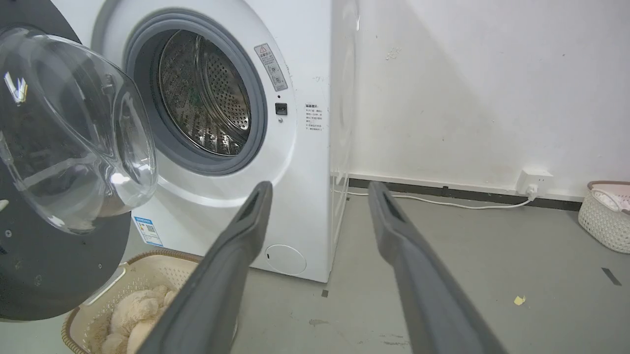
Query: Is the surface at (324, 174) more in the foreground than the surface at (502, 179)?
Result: Yes
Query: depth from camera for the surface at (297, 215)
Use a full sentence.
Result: In this image, the depth of the surface at (297, 215) is roughly 543 millimetres.
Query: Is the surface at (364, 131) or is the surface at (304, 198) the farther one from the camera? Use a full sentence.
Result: Given the surface at (364, 131) and the surface at (304, 198), the farther one from the lens is the surface at (364, 131).
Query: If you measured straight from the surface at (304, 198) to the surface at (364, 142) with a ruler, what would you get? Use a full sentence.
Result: Going straight from the surface at (304, 198) to the surface at (364, 142) covers 539 millimetres.
